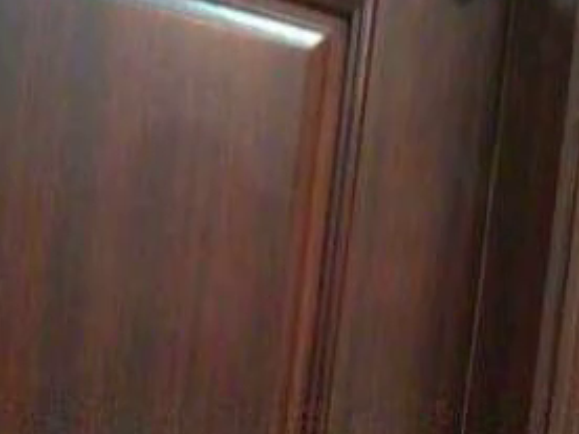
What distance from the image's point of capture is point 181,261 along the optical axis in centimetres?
51.3

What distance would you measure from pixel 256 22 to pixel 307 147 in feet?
0.260

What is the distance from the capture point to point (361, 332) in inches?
21.05

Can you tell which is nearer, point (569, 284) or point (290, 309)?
point (569, 284)

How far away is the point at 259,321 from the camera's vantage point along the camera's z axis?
0.522 m

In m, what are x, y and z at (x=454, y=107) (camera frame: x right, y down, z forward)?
(0.129, -0.063, 0.558)

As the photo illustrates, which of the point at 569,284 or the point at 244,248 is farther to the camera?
the point at 244,248

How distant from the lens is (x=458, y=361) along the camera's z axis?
1.786 feet

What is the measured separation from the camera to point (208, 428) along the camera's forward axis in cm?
51.1

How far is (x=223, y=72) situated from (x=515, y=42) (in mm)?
228

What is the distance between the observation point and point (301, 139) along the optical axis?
0.536 meters

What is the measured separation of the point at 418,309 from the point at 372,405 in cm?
6.8

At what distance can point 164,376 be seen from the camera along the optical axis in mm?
506

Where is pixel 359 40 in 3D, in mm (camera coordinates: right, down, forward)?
(53, -99, 546)

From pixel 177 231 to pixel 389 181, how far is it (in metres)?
0.166

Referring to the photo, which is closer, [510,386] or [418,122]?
[510,386]

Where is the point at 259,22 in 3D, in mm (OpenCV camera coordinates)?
(-24, -107, 533)

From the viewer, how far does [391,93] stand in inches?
21.59

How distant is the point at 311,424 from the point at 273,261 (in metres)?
0.099

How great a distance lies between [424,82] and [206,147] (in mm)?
176

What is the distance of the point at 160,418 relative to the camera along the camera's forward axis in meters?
0.504
